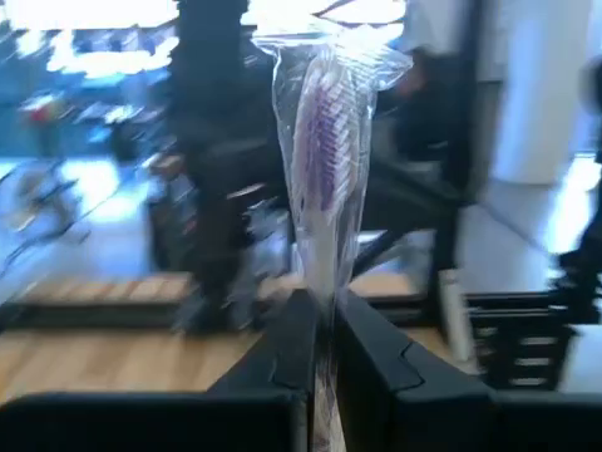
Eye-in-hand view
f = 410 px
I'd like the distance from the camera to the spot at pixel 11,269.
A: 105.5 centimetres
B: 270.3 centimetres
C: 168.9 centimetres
B: 270.3 centimetres
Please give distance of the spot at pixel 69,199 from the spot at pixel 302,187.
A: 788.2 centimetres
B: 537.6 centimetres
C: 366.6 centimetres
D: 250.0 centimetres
C: 366.6 centimetres
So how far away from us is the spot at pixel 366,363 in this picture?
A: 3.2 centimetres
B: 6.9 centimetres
B: 6.9 centimetres
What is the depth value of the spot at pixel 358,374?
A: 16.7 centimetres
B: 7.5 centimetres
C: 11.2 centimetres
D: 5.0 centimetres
B: 7.5 centimetres
